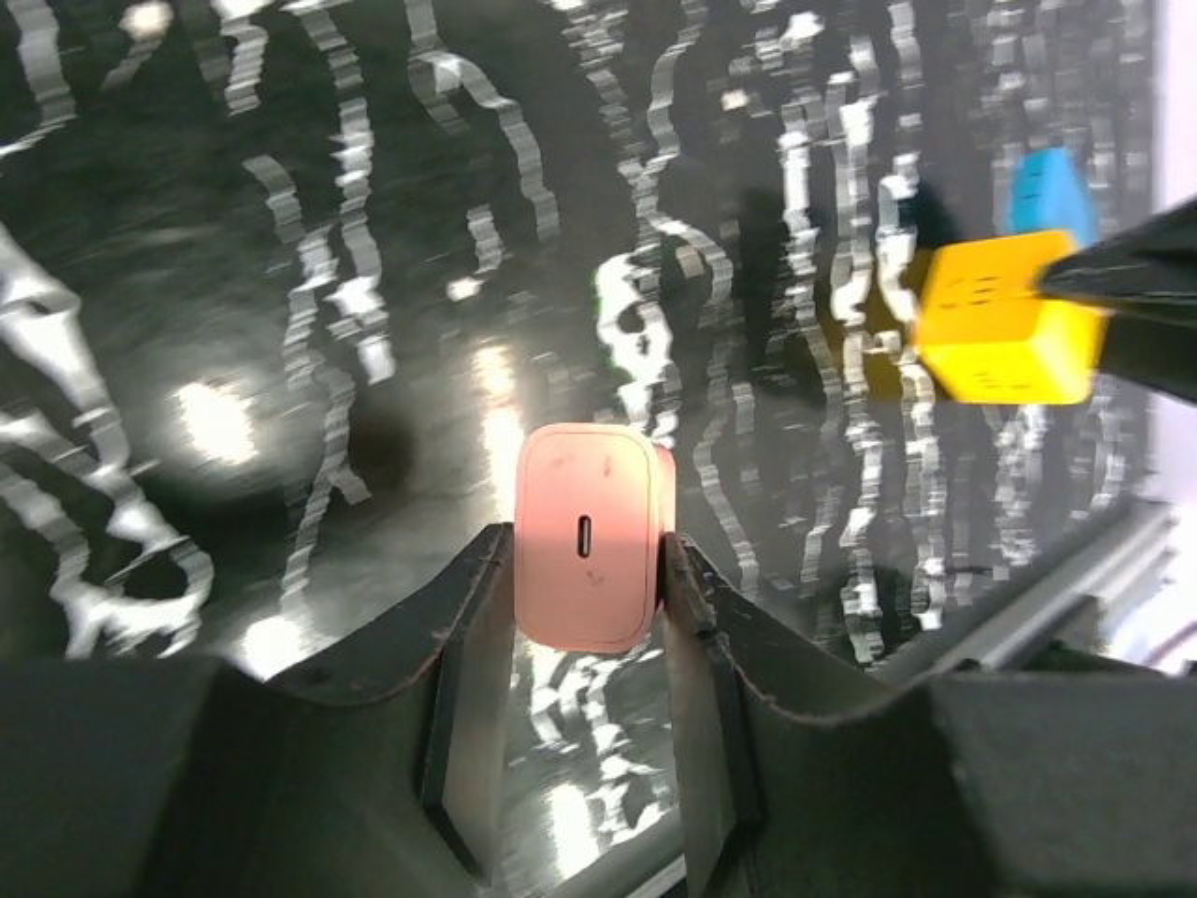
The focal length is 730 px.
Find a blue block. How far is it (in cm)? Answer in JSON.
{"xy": [1050, 201], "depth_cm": 34.3}
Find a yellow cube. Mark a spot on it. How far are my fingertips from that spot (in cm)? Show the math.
Where the fingertips would meet: at (592, 550), depth ≈ 14.9 cm
Yellow cube: at (1003, 345), depth ≈ 31.9 cm
Ahead = object depth − fingertip depth = 31.9 − 14.9 = 17.0 cm
Right of the fingertips ≈ 17.9 cm
Down from the fingertips ≈ -6.8 cm
Total distance = √(ahead² + right² + down²) = √(17.0² + 17.9² + (-6.8)²) = 25.6 cm
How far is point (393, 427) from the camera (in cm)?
19.4
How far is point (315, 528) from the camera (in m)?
0.183
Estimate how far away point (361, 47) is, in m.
0.181
